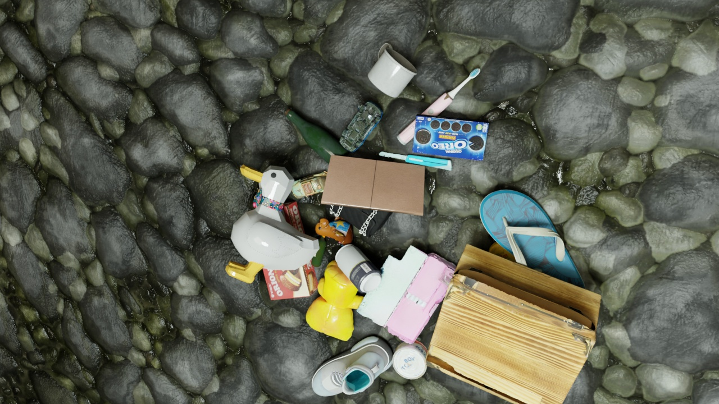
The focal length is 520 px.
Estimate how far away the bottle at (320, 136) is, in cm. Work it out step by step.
Edge pixels: (287, 110), (337, 155)
True span parallel to the image plane ~ 15.4 cm
Apparent span = sqrt((337 - 287)**2 + (155 - 110)**2) = 67 px
Distance from the camera = focal length * true span / apparent span = 520 * 15.4 / 67 = 119.5 cm
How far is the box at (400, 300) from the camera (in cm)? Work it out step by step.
Edge pixels: (435, 254), (388, 332)
True span parallel to the image plane ~ 21.3 cm
Apparent span = sqrt((435 - 388)**2 + (332 - 254)**2) = 91 px
Distance from the camera = focal length * true span / apparent span = 520 * 21.3 / 91 = 121.7 cm
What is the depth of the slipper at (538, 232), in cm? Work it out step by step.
Edge pixels: (488, 194), (583, 288)
True span parallel to the image plane ~ 27.4 cm
Apparent span = sqrt((583 - 488)**2 + (288 - 194)**2) = 134 px
Distance from the camera = focal length * true span / apparent span = 520 * 27.4 / 134 = 106.3 cm
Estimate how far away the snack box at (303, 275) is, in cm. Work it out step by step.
Edge pixels: (284, 204), (307, 297)
True span parallel to the image plane ~ 24.0 cm
Apparent span = sqrt((307 - 284)**2 + (297 - 204)**2) = 96 px
Distance from the camera = focal length * true span / apparent span = 520 * 24.0 / 96 = 130.0 cm
